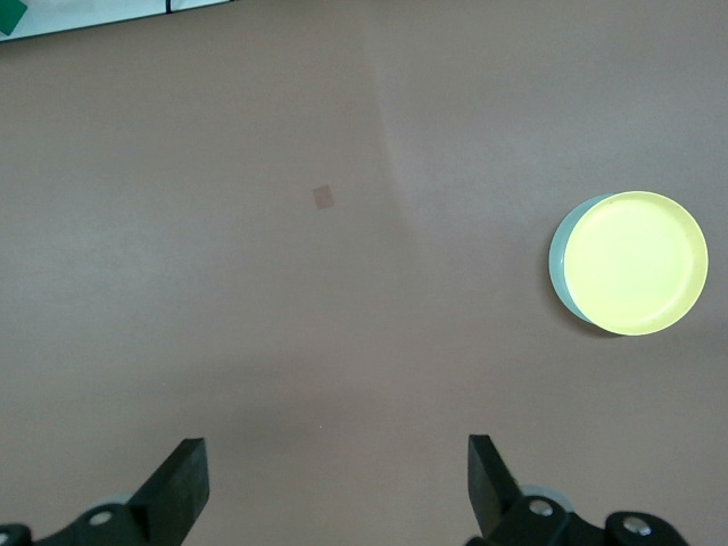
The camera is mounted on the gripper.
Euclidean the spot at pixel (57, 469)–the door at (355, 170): not in view
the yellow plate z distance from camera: 57.9 cm
